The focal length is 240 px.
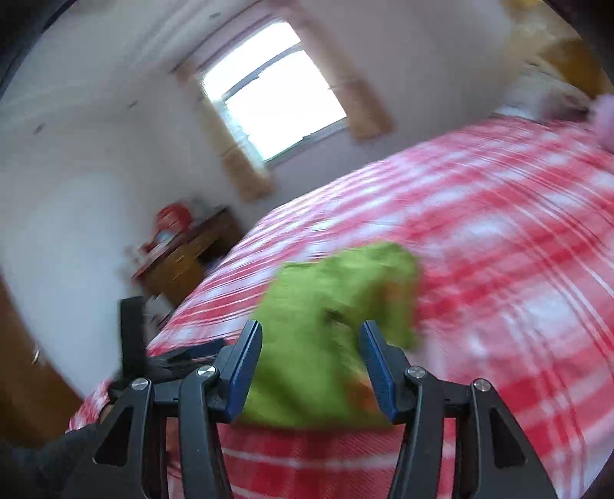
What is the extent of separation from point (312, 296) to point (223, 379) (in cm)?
19.8

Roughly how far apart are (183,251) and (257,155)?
1198 millimetres

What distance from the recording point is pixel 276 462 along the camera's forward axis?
0.477ft

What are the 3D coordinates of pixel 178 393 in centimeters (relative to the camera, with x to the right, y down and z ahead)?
(-4.4, 4.3, 6.2)

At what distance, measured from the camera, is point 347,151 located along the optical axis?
1.939 m

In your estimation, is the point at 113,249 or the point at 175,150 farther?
the point at 175,150

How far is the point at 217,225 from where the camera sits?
2.274m

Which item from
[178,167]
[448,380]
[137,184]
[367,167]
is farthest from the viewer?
[178,167]

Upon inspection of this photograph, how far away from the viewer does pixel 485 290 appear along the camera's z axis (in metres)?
0.186

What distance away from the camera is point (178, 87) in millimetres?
1816

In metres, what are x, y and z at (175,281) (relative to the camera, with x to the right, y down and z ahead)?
(-1.062, 0.140, 1.665)

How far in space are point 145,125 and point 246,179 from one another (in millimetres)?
1796

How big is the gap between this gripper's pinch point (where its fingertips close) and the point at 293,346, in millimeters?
88

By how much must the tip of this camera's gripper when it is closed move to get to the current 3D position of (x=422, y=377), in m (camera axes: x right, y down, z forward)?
(0.038, 0.003, -0.061)

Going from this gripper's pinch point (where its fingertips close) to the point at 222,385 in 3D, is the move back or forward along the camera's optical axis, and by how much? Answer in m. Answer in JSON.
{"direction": "back", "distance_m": 0.058}

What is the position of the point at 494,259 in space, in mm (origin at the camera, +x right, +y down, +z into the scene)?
(210, -4, 207)

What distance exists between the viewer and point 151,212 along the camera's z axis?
2.138 m

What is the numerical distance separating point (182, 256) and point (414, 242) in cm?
190.3

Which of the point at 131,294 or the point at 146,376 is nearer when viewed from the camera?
the point at 146,376

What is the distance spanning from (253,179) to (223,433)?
7.495ft

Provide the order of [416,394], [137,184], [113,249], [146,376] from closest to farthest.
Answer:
[416,394], [146,376], [113,249], [137,184]

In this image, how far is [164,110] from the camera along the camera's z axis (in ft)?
6.554

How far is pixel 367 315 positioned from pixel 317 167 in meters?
2.097

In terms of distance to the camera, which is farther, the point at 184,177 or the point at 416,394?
the point at 184,177

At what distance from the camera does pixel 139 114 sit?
6.656ft

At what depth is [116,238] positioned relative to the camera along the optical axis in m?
1.706

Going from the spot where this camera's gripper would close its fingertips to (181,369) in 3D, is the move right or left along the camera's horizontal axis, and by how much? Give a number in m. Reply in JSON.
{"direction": "left", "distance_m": 0.120}
